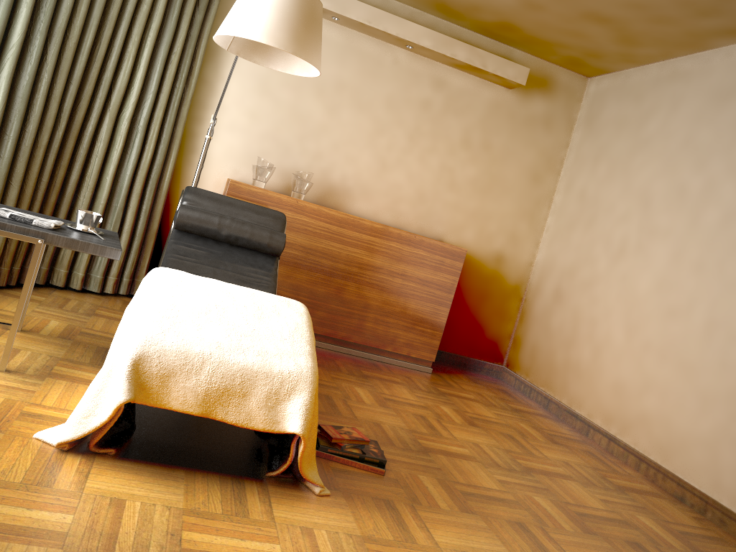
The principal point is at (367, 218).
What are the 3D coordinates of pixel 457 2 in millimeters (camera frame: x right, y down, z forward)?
(603, -1458, 4277)

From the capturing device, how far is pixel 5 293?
3.26 m

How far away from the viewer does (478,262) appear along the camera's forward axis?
16.1ft

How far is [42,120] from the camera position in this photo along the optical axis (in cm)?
330

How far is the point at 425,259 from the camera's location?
4318 millimetres

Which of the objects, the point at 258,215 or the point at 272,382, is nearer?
the point at 272,382

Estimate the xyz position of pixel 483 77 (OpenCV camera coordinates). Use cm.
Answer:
(86, -106, 475)

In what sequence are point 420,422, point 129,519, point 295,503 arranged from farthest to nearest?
point 420,422, point 295,503, point 129,519

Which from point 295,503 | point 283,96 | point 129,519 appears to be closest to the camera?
point 129,519

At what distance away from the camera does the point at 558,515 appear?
8.09 feet

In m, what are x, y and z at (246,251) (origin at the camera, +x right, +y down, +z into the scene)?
(-0.63, 0.17, 3.31)

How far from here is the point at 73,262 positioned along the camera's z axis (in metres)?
3.74

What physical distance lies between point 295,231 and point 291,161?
64 centimetres

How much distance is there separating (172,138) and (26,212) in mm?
1485

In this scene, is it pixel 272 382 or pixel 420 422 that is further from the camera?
pixel 420 422

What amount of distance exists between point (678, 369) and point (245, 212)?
2.47m

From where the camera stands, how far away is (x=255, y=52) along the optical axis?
2.77 m

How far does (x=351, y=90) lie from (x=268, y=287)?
6.33 feet

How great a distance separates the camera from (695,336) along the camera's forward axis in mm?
3354

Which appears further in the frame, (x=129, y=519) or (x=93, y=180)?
(x=93, y=180)

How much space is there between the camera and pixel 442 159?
4767mm

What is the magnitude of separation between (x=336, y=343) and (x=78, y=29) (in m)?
2.42

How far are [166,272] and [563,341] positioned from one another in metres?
3.05
